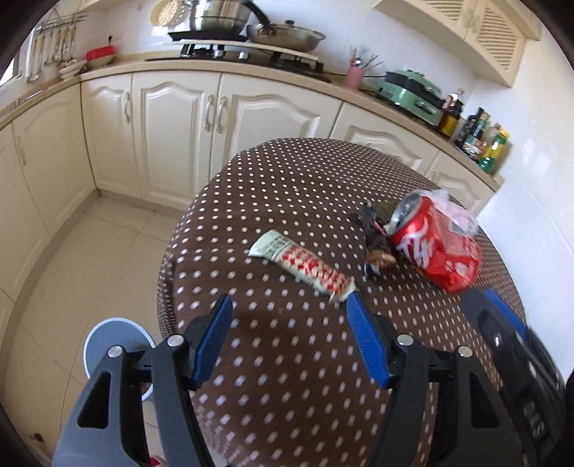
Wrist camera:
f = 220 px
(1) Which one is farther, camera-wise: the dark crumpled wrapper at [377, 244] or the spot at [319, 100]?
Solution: the spot at [319, 100]
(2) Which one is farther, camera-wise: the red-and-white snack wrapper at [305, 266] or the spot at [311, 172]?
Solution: the spot at [311, 172]
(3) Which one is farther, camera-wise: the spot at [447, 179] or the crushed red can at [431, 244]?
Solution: the spot at [447, 179]
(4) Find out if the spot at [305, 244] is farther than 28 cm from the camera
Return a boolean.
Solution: false
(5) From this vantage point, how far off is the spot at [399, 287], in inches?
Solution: around 7.2 in
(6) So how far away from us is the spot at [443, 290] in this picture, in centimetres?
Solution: around 19.2 cm
